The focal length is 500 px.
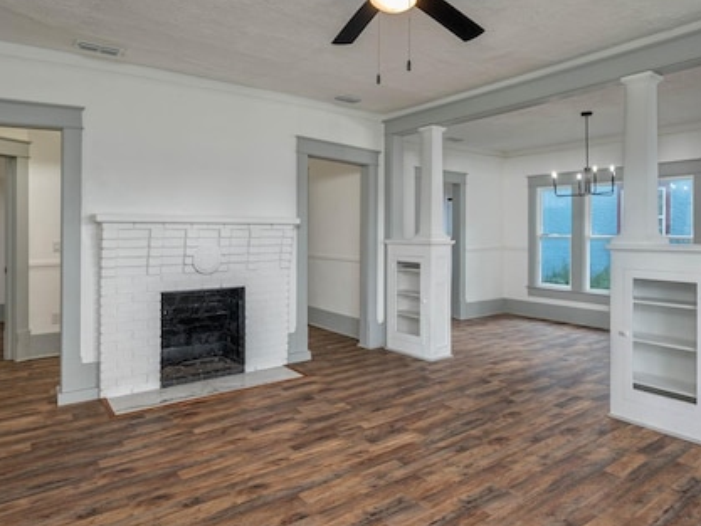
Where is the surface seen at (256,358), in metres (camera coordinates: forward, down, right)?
(5.23, 0.96, -0.94)

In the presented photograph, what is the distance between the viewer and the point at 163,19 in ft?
11.4

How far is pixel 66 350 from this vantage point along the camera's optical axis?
4.38 meters

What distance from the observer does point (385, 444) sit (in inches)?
135

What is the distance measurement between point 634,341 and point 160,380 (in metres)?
4.04

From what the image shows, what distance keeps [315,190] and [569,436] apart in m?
5.38

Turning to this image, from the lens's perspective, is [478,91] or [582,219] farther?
[582,219]

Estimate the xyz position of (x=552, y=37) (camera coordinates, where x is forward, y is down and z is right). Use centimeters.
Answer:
(352, -170, 153)

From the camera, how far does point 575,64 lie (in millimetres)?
3931

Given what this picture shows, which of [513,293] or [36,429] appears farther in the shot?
[513,293]

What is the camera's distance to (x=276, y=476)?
3.05 m

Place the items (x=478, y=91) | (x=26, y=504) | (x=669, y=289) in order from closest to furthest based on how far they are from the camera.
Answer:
1. (x=26, y=504)
2. (x=669, y=289)
3. (x=478, y=91)

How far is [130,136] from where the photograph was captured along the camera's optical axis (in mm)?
4546

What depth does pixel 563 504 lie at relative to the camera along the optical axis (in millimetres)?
2641

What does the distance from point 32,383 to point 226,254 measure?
209cm

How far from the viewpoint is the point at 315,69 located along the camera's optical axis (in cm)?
442

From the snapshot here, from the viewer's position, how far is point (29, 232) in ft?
19.3

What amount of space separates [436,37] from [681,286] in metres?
2.64

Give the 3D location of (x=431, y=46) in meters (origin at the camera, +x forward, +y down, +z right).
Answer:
(3.77, -1.71, 0.64)

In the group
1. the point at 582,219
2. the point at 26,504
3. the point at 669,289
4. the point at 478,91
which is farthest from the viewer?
the point at 582,219

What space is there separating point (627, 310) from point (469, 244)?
4.48 m

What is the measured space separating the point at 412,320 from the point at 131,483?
3.66 metres

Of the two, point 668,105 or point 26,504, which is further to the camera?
point 668,105
